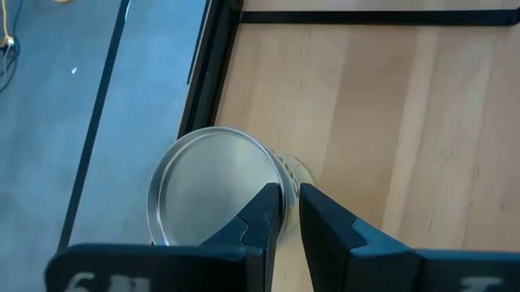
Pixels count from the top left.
From the wrist camera view, is the carrot-labelled can located at (213, 191) on the gripper's left side? Yes or no?
Answer: yes
What is the depth gap between the gripper fingertips and the carrot-labelled can located at (213, 191), along the approach direction only? Answer in millimeters.
Answer: Still 10 mm.
